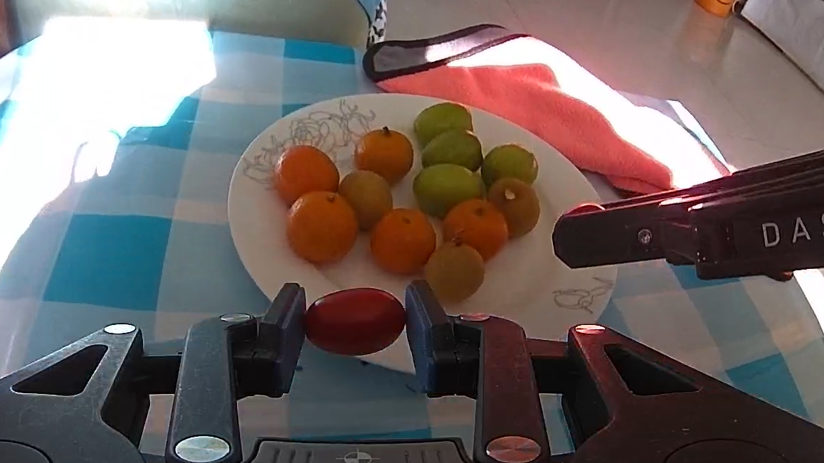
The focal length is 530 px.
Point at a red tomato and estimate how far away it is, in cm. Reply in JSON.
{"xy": [356, 320], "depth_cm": 13.7}
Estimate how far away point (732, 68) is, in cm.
152.2
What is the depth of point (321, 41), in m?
0.425
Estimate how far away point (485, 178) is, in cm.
28.5
